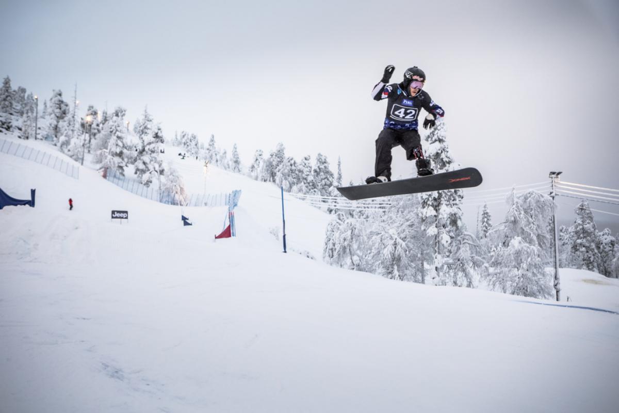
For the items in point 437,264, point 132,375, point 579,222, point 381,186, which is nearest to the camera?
point 132,375

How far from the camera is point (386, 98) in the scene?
183 inches

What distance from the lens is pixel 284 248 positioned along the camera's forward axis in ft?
58.3

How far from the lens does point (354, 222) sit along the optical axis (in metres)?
21.1

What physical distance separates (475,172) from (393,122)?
152 centimetres

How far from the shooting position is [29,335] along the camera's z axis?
2781 mm

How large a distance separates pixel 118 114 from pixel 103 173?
29.8 feet

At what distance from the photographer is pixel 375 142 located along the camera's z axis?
196 inches

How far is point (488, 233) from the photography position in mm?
18297

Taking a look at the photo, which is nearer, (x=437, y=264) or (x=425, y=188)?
(x=425, y=188)

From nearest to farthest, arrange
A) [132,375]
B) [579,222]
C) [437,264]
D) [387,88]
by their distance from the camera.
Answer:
[132,375] → [387,88] → [437,264] → [579,222]

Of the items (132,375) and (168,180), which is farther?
(168,180)

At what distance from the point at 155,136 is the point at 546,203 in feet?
132

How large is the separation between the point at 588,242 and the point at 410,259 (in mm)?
27415

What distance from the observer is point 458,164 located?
15.1m

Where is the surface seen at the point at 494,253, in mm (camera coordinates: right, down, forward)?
(11600, 2928, 17812)

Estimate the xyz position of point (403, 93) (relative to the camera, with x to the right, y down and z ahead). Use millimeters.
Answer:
(1500, -1795, 4523)

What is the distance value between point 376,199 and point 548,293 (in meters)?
11.5

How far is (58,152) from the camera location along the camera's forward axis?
41.3 m

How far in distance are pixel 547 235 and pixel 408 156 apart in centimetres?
1739

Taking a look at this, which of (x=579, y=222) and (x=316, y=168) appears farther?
(x=316, y=168)

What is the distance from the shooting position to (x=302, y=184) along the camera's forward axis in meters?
61.6

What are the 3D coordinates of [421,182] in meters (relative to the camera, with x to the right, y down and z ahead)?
(1.94, -0.42, 4.92)
